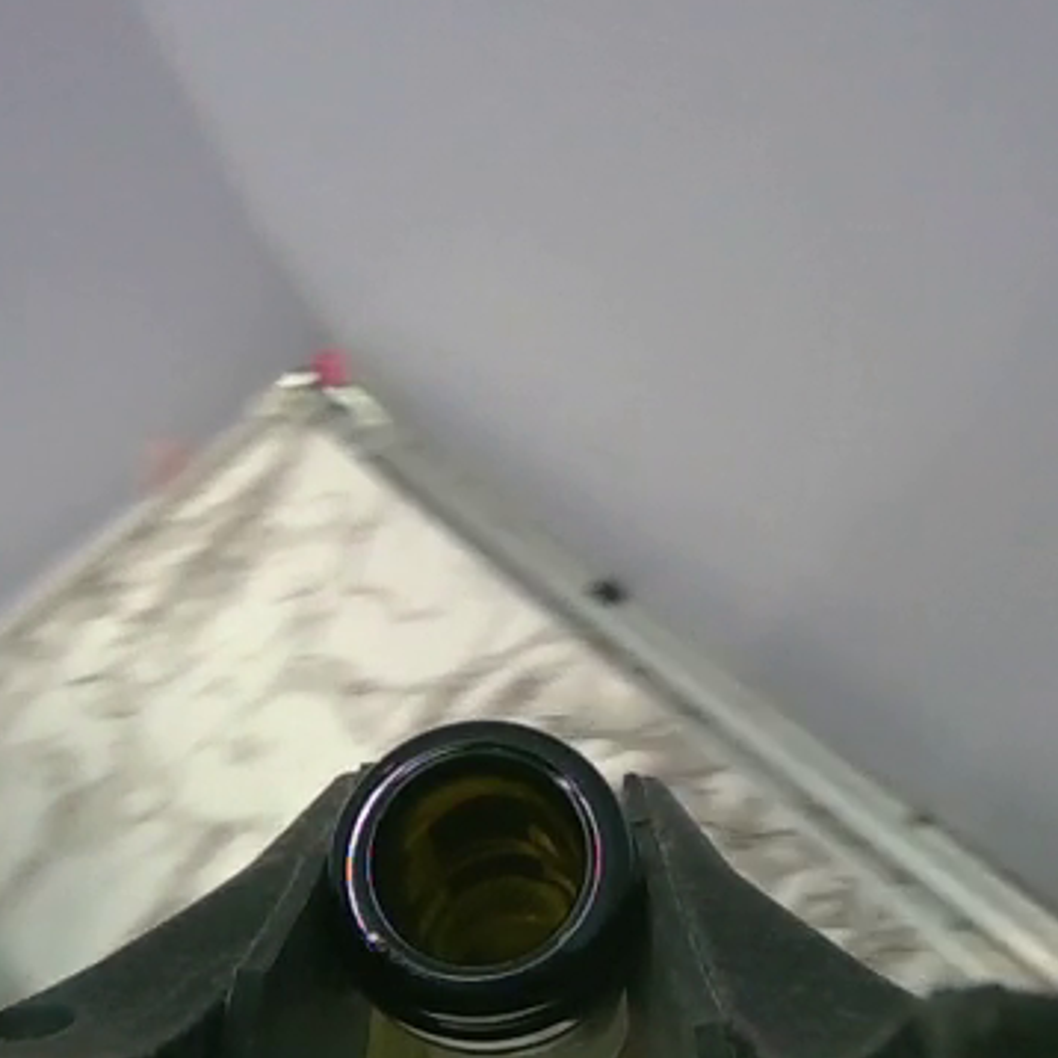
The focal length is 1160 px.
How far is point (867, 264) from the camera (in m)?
0.27
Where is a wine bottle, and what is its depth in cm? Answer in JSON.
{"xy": [483, 879], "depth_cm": 14.5}
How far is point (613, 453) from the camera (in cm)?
46.6
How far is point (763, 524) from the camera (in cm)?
40.8
